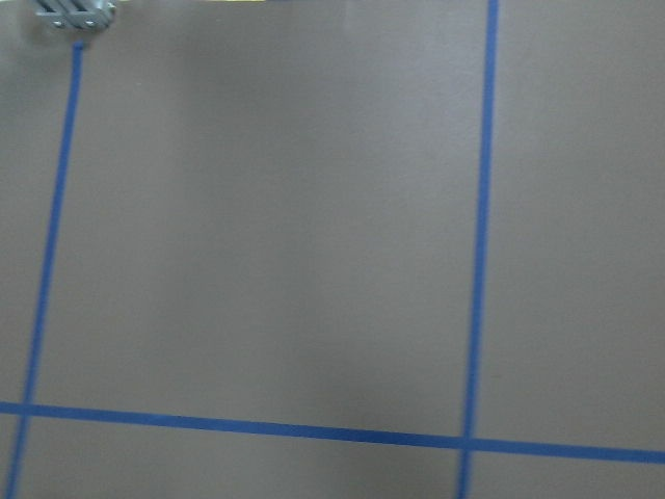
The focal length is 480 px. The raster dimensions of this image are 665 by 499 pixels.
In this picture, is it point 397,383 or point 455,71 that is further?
point 455,71

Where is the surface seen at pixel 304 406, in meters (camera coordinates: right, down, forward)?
(-0.024, 0.138, 0.415)

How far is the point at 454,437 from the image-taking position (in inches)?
15.87

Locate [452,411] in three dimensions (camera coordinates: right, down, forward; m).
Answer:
(0.101, 0.138, 0.406)

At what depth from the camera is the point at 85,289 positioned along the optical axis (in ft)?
1.453

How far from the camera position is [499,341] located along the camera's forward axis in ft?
1.346

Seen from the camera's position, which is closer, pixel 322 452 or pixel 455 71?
pixel 322 452

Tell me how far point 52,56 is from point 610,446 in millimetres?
625

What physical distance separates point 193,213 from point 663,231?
0.415 m

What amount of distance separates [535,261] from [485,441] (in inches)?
6.24

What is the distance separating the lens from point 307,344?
0.421 meters

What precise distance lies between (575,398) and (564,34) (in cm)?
32.4

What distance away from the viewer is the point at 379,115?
1.451 feet

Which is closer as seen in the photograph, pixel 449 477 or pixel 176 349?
pixel 449 477

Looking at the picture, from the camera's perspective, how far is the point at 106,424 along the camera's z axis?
426mm

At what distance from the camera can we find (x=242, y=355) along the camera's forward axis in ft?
1.392

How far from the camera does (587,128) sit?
1.398 feet

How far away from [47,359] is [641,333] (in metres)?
0.524

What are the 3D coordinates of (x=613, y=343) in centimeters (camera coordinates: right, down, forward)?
(23.7, 8.1, 40.3)

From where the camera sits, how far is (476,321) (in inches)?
16.29

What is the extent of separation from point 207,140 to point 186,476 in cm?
30.2
